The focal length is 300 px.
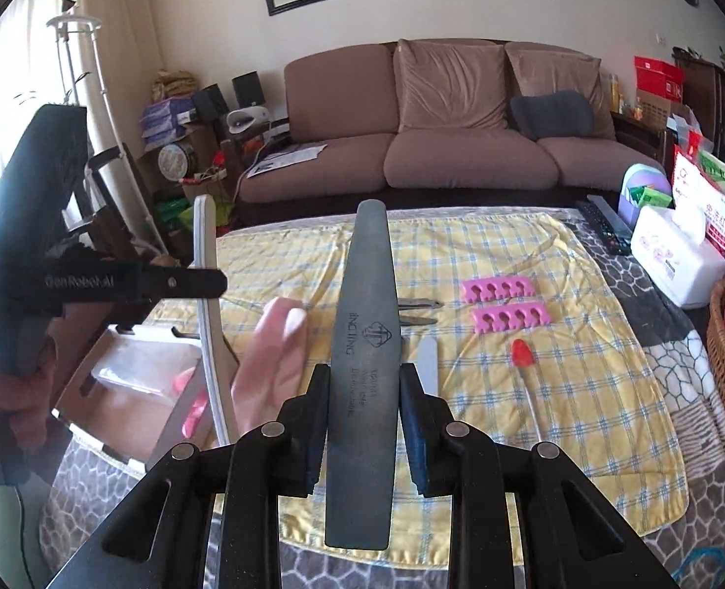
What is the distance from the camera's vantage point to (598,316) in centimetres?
29.7

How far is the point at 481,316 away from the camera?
33.4 cm

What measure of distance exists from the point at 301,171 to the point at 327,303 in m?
0.83

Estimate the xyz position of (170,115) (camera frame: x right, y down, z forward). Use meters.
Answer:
(-1.170, -1.089, 1.329)

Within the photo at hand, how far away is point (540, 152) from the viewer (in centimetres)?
89.7

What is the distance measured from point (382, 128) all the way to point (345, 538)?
5.241 ft

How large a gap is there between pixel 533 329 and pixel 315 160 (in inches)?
39.84

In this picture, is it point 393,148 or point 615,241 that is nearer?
point 615,241

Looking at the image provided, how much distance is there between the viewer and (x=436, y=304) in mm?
376

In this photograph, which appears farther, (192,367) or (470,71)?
(470,71)

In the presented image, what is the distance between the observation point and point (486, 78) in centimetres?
108.5

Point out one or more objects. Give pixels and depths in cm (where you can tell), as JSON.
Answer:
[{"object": "tissue pack", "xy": [676, 262]}, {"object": "brown sofa", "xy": [445, 139], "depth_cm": 104.2}, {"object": "white file", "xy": [427, 365], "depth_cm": 30.7}, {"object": "dark grey-blue nail buffer", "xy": [368, 321], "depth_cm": 12.5}, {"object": "open white box", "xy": [124, 390], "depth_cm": 30.8}]

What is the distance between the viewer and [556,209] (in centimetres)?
52.8

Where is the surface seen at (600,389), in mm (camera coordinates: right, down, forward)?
(247, 99, 232)

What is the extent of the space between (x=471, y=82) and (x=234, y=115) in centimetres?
112.6

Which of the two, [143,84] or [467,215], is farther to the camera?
[143,84]

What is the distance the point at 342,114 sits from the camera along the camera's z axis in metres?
1.39

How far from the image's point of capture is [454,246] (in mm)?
470
